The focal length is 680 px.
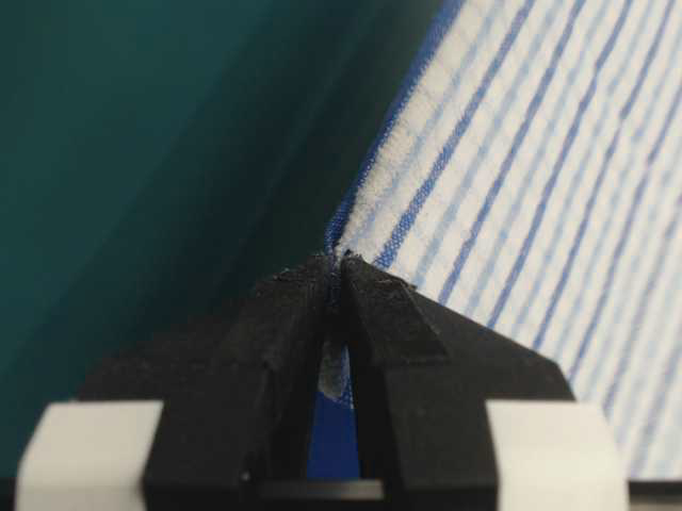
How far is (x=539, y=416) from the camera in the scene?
7.9 cm

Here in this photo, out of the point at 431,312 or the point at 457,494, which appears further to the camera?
the point at 431,312

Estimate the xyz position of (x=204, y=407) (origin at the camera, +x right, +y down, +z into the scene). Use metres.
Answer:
(-0.015, 0.019, 0.084)

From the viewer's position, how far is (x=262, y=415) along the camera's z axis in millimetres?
87

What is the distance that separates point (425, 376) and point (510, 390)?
0.036 ft

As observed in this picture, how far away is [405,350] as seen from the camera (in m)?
0.100

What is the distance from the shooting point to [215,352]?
0.324ft

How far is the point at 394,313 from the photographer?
0.117m

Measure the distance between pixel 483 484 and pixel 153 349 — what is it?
5.2cm

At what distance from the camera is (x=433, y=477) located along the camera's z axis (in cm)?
7.2

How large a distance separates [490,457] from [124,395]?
0.151 feet

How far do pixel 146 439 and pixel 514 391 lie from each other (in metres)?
0.046

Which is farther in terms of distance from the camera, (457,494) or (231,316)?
(231,316)

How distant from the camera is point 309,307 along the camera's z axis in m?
0.125

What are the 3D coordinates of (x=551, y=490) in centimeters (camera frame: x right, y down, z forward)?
(2.3, 2.5, 7.0)

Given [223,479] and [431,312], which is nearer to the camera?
[223,479]

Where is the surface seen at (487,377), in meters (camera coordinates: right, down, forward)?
(0.021, 0.017, 0.090)

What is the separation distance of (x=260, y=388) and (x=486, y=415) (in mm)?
29

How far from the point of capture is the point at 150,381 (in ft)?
0.295

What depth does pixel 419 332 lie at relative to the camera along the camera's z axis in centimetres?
10.7

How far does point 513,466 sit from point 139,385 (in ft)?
0.158
